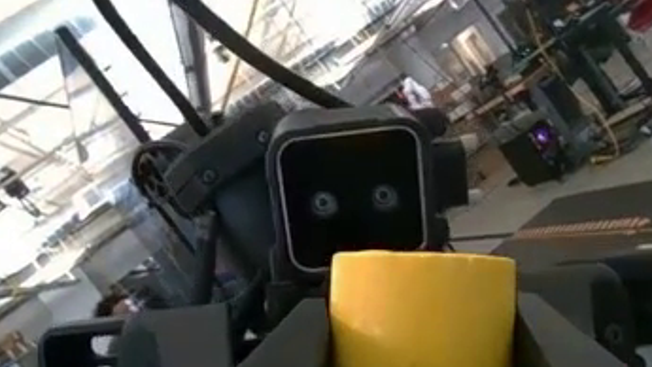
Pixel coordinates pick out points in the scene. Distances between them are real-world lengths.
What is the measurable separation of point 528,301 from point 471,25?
15.751 feet

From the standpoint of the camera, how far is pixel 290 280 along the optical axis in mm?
188

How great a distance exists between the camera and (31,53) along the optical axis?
2712mm

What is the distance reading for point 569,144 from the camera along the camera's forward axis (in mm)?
4678

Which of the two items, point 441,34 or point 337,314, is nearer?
point 337,314

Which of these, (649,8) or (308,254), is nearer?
(308,254)

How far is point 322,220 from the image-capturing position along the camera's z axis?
0.184 metres

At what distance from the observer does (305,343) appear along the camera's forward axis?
8.4 cm

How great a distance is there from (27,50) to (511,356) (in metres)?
2.998

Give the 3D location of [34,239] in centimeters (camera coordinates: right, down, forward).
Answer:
(-179.0, 34.6, 375.0)

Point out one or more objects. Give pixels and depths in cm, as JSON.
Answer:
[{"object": "yellow cylinder block", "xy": [420, 352], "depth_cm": 8.1}]

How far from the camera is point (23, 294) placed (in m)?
3.731

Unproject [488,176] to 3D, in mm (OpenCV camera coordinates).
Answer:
(1426, -53, 5333)

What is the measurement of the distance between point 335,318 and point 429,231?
3.95 inches

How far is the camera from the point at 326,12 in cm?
427.3

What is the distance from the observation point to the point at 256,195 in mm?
242

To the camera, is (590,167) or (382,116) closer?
(382,116)

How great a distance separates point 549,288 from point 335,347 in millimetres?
84
